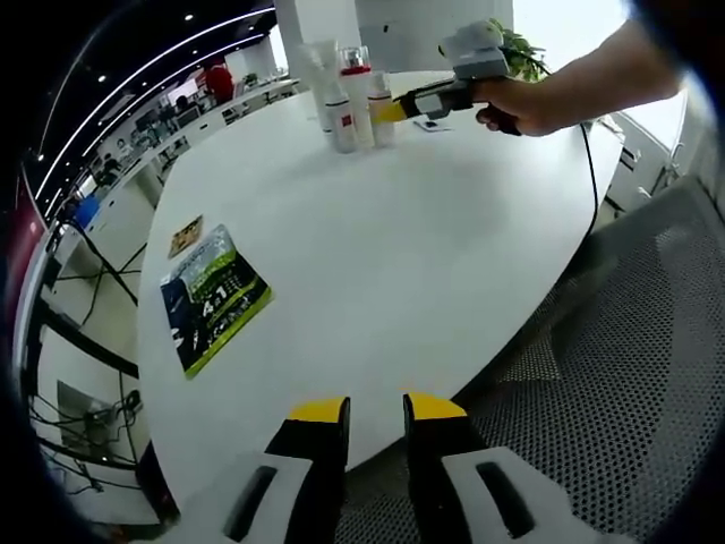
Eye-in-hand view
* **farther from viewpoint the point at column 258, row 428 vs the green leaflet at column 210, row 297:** green leaflet at column 210, row 297
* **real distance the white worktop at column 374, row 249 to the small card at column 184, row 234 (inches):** 11.8
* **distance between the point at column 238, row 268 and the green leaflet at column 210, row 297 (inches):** 1.6
